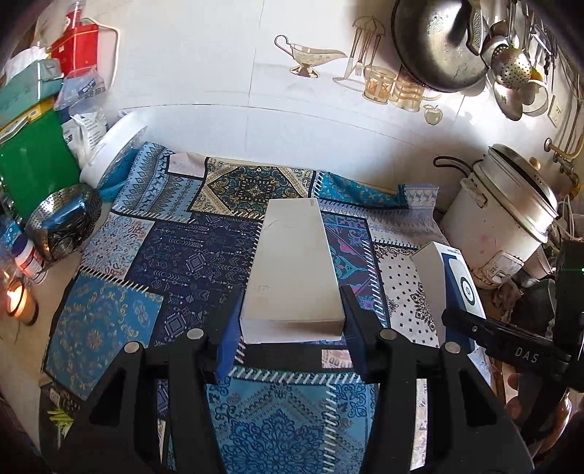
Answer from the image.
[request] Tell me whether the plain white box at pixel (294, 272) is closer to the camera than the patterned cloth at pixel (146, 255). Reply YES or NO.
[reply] YES
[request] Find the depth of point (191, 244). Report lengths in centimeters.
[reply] 34.3 centimeters
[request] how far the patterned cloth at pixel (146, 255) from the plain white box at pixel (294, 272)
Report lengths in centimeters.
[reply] 30.0 centimeters
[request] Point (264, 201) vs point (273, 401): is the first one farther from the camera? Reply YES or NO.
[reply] YES
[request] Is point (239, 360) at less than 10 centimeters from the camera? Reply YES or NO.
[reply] NO
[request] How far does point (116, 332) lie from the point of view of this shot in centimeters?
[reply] 21.4 centimeters
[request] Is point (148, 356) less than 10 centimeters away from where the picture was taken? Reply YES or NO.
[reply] YES
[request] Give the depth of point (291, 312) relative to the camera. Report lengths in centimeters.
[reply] 10.0 centimeters
